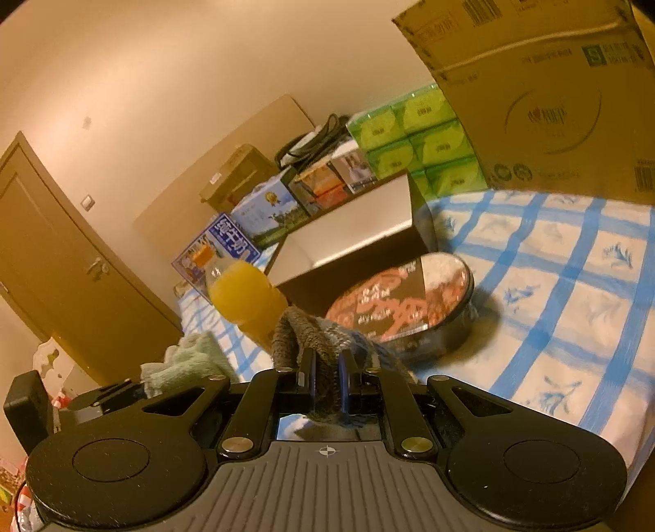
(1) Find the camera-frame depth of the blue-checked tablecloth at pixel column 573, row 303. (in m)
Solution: roughly 0.284 m
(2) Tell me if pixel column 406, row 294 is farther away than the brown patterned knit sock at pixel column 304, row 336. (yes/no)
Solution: yes
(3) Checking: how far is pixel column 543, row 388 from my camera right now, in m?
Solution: roughly 0.250 m
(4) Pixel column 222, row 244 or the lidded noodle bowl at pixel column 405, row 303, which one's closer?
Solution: the lidded noodle bowl at pixel column 405, row 303
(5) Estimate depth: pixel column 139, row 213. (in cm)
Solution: roughly 160.3 cm
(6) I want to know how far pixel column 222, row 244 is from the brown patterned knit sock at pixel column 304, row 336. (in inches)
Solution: roughly 40.8 in
